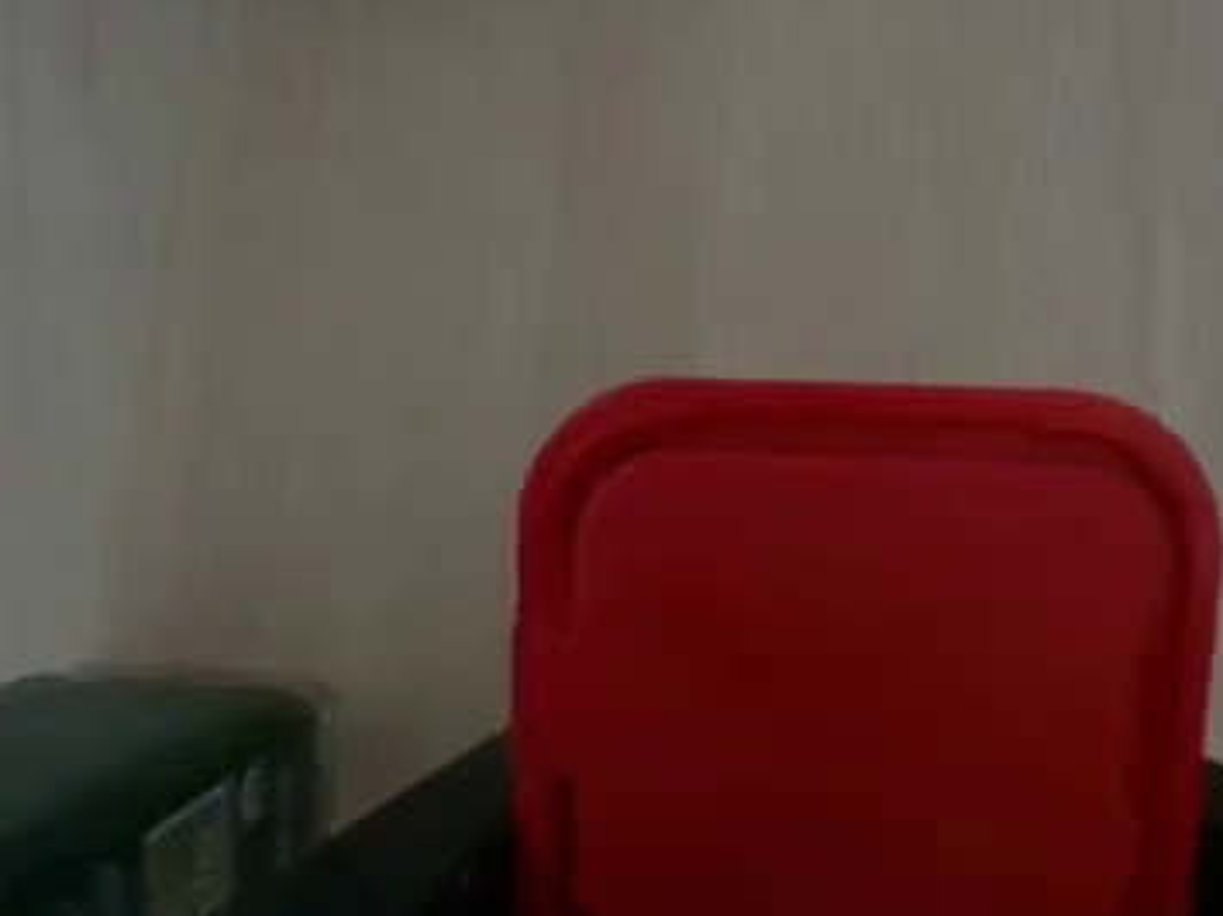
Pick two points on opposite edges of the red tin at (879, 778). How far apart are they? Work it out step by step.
True span ~ 4.4 cm
Edge pixels: (515, 778), (1204, 778)
Apparent span = 1204 - 515 = 689 px
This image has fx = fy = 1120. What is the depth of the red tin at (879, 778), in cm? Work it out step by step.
Distance from the camera = focal length * true span / apparent span = 1120 * 4.4 / 689 = 7.2 cm
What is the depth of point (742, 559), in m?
0.069
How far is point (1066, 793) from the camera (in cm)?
7.1
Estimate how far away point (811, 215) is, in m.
0.129
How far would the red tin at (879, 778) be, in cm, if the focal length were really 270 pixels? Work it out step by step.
Distance from the camera = focal length * true span / apparent span = 270 * 4.4 / 689 = 1.7 cm
